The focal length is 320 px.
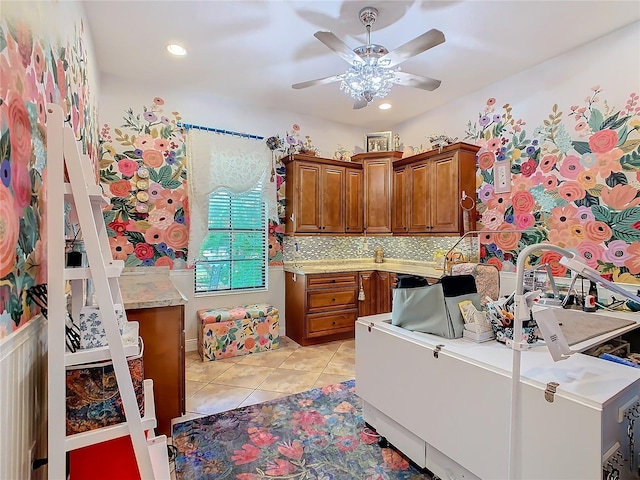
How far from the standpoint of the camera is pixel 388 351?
1968 millimetres

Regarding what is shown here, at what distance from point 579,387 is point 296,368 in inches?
99.5

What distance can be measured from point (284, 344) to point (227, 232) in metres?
1.57

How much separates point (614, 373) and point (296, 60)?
318 centimetres

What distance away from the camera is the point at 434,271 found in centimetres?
397

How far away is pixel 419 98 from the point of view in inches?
156

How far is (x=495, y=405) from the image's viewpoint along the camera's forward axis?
1.41 metres

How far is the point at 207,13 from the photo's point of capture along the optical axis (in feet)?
7.89

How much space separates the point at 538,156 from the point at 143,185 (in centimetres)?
410

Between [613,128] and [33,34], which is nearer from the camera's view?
[33,34]

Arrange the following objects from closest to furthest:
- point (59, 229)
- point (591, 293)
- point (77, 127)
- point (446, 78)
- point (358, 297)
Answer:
point (59, 229), point (77, 127), point (591, 293), point (446, 78), point (358, 297)

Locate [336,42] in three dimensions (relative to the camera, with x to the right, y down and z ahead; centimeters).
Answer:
(11, -131, 216)

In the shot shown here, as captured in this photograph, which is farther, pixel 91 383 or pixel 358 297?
pixel 358 297

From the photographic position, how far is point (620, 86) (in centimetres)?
266

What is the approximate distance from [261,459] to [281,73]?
10.9 ft

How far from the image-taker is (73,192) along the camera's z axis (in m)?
1.17

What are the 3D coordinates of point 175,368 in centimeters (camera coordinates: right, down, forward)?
(-100, 89, 226)

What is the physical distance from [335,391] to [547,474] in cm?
177

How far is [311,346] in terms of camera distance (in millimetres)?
3969

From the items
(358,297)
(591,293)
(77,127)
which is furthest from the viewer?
(358,297)

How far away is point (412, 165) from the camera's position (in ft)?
14.0

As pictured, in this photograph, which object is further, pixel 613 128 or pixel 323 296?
pixel 323 296

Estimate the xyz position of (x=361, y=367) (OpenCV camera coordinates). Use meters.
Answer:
(0.28, 0.86, 2.18)
